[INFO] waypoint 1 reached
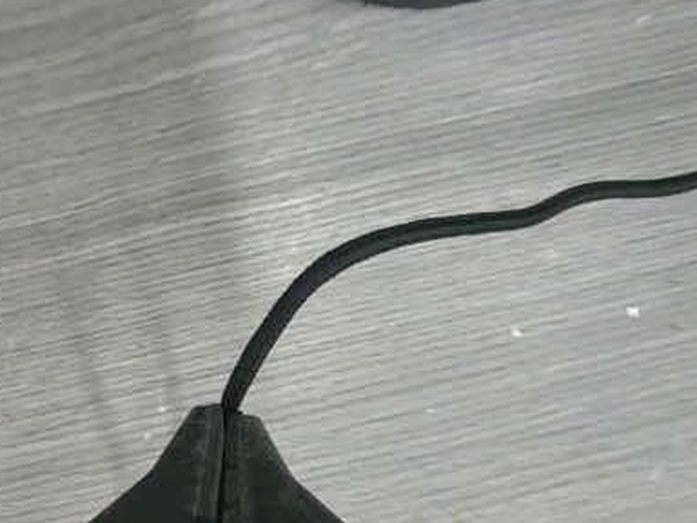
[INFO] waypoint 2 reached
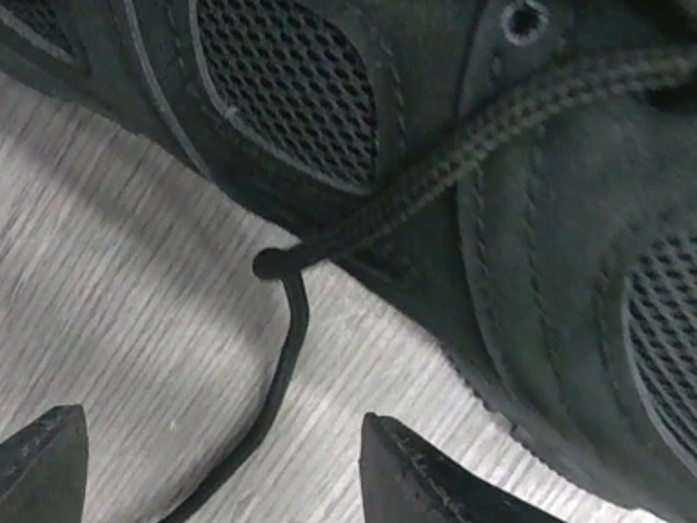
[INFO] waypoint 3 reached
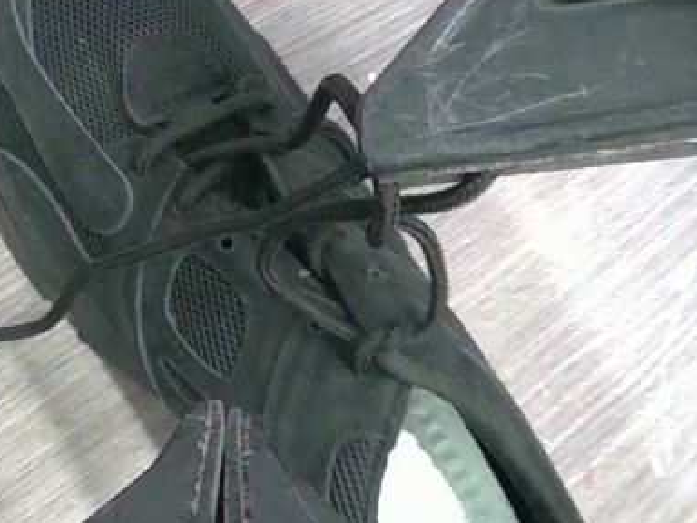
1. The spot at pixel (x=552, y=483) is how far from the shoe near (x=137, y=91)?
About 5.8 in.
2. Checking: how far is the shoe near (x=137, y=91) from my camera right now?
About 7.9 in.
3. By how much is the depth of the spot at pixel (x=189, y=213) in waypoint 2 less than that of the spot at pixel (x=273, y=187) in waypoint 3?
1.3 in.
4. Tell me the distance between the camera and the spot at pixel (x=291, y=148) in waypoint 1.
About 7.9 in.
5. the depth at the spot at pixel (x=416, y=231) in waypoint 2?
About 3.9 in.
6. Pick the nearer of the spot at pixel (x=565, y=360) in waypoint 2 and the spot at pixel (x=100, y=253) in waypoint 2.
The spot at pixel (x=565, y=360) in waypoint 2.
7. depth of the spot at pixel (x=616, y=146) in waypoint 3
About 5.3 in.
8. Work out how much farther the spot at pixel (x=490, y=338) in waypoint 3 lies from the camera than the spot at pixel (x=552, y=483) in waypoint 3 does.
About 4.2 in.
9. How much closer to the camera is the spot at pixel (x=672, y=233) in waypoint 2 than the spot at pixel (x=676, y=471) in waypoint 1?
6.5 in.
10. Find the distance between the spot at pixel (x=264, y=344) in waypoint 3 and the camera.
About 7.3 in.
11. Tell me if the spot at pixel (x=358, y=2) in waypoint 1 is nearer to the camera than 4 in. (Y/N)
N.
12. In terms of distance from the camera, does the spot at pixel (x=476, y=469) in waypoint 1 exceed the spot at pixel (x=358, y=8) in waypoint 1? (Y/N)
Y.
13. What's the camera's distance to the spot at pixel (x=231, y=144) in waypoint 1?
About 7.8 in.
